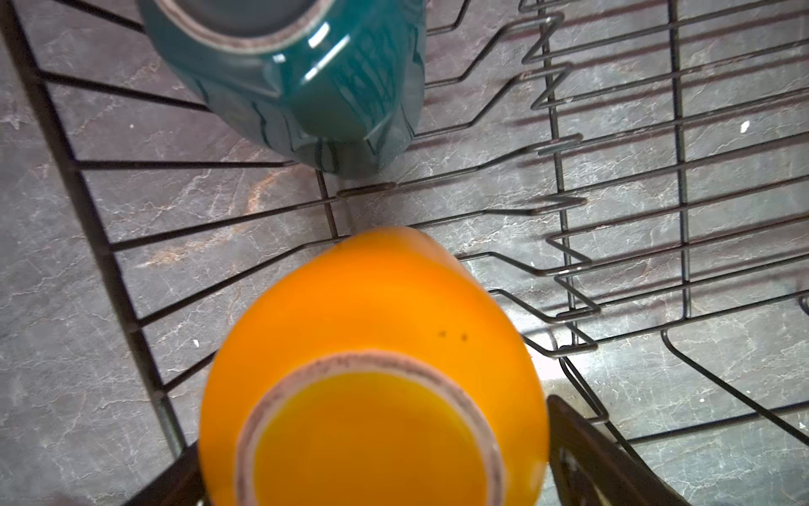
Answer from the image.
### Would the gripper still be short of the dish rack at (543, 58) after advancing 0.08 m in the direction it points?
yep

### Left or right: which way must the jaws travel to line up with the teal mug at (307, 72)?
left

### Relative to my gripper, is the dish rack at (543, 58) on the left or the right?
right

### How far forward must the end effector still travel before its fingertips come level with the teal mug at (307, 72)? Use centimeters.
roughly 1.1 cm

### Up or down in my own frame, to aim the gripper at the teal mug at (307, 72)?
up

